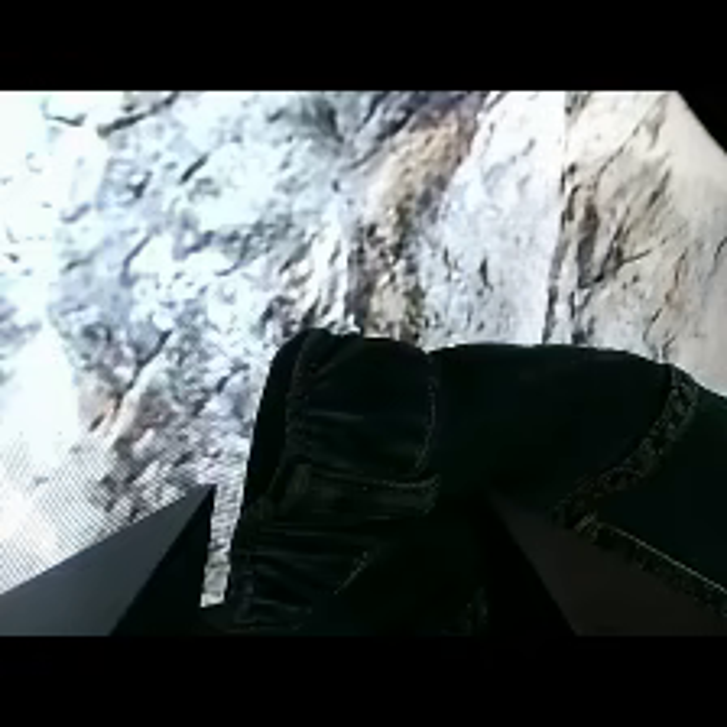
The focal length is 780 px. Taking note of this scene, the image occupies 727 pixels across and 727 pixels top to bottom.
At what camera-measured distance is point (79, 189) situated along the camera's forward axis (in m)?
0.22

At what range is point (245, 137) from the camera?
0.23 m

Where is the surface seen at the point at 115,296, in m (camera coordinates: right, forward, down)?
(-0.065, 0.227, -0.023)

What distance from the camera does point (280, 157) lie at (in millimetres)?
233

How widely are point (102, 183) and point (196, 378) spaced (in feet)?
0.21

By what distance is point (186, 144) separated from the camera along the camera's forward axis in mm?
223

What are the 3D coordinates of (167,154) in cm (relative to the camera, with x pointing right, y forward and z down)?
(-4.9, 22.2, -6.3)

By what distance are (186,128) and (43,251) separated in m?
0.05

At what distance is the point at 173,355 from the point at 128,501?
4.9 cm

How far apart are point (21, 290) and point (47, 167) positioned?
0.115 feet

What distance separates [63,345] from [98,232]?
0.04 metres

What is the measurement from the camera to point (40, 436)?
9.11 inches

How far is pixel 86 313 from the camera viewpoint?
0.742 ft

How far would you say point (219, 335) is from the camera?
0.788 feet

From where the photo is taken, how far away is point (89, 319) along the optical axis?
8.94 inches

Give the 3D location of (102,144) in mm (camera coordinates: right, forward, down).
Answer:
(-66, 216, -64)

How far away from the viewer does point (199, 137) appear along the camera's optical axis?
223 millimetres
